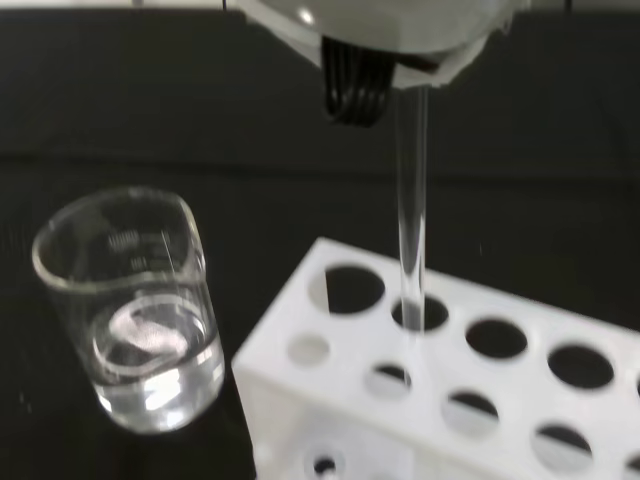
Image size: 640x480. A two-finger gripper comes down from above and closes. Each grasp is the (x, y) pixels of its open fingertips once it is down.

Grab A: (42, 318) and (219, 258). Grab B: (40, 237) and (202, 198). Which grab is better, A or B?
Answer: A

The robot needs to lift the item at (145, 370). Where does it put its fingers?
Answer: [[31, 319], [225, 251]]

